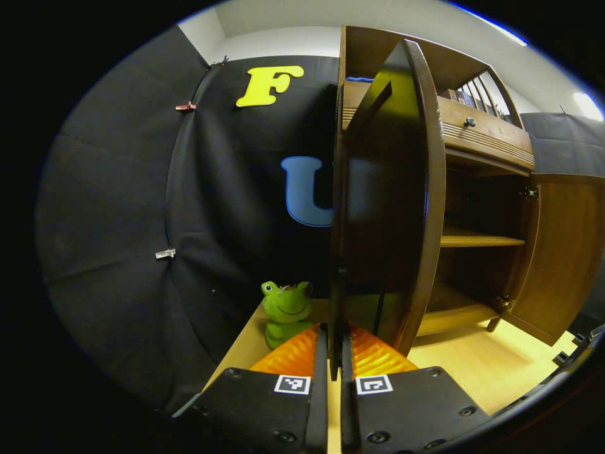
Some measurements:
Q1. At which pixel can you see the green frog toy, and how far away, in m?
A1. 286,312, 0.483m

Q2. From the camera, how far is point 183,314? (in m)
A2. 0.752m

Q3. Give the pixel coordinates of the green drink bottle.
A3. not in the image

